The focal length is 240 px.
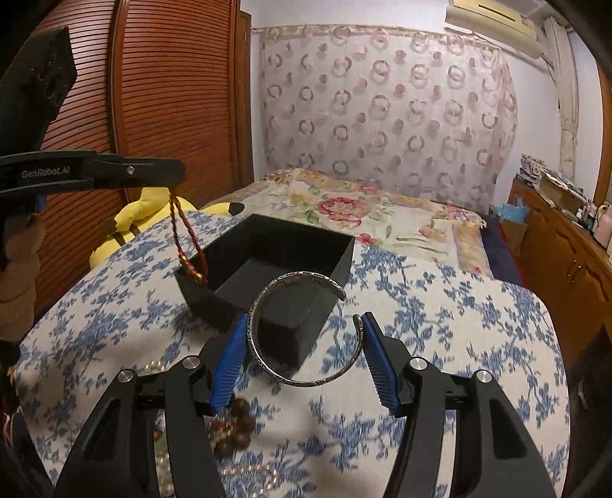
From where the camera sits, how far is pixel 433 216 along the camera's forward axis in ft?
3.478

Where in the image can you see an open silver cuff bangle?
(301, 379)

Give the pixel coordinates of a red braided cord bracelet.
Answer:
(187, 245)

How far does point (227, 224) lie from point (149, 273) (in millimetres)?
154

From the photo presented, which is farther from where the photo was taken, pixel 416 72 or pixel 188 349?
pixel 416 72

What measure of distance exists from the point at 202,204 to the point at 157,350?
1.075 metres

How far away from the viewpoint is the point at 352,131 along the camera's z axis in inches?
69.32

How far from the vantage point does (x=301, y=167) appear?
2115 mm

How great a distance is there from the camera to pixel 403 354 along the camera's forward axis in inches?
3.25

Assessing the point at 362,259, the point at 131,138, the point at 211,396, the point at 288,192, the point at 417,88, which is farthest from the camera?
the point at 417,88

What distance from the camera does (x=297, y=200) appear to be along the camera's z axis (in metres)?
1.155

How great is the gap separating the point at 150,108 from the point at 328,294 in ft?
3.238

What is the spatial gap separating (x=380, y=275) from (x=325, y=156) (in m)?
1.944

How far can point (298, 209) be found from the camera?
1070 mm

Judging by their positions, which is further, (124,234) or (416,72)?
(416,72)

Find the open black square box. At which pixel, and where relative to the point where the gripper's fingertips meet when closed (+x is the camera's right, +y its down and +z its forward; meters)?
(267, 264), offset (-0.047, -0.030, 0.159)

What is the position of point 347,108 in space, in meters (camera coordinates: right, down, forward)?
(0.357, -1.255, 1.659)

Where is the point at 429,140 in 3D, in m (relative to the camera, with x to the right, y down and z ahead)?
(1.007, -0.958, 1.544)

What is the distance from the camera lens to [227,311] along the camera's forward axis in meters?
0.173

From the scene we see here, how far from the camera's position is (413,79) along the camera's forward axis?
131.1 cm
